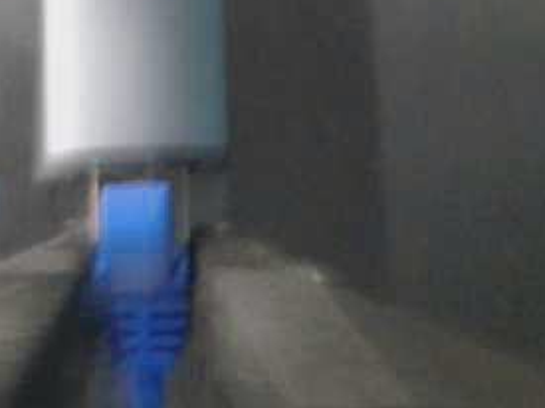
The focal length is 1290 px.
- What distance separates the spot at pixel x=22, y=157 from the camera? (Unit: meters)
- about 0.232 meters
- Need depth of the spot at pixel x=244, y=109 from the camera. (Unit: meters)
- about 0.235 meters
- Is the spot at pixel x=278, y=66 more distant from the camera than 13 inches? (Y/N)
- N
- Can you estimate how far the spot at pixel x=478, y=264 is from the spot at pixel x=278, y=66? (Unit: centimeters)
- about 5.0 centimeters
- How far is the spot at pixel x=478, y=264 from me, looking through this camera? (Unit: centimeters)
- about 23.3 centimeters
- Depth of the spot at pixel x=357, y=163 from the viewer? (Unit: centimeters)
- about 23.5 centimeters
